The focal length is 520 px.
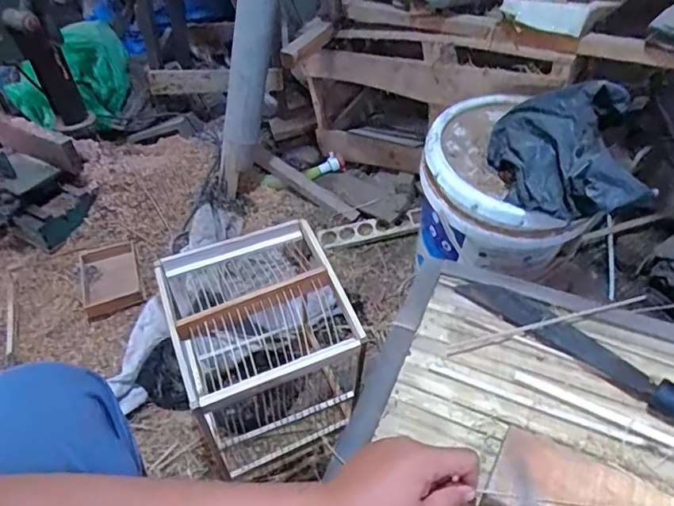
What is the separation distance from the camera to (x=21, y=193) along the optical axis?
3.629ft

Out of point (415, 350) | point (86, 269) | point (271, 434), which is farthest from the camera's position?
point (86, 269)

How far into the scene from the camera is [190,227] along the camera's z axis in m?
1.153

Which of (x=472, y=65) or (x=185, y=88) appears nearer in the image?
(x=472, y=65)

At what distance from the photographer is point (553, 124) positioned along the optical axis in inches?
31.93

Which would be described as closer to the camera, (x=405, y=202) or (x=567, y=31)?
(x=567, y=31)

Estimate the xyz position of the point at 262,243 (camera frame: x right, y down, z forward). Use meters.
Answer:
(-0.105, -0.014, 0.741)

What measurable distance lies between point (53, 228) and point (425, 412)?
3.114 ft

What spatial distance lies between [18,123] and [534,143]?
3.349ft

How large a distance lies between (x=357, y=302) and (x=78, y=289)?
61.0 cm

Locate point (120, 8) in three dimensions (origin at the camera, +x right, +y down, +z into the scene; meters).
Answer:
(-0.678, -0.764, 1.631)

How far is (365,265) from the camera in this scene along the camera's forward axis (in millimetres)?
1222

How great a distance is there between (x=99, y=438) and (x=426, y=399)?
12.77 inches

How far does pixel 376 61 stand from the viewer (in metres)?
1.237

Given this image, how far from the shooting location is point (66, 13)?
1.841 m

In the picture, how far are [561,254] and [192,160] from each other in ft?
3.149

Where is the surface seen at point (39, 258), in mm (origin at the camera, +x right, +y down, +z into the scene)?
(-651, 11, 1142)

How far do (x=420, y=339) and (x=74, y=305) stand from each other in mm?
787

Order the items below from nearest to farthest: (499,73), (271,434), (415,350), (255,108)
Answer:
(415,350) < (271,434) < (499,73) < (255,108)

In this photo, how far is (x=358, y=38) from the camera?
3.923 feet

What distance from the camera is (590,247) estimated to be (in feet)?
4.004

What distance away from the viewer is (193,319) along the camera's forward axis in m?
0.634

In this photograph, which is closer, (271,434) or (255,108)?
(271,434)
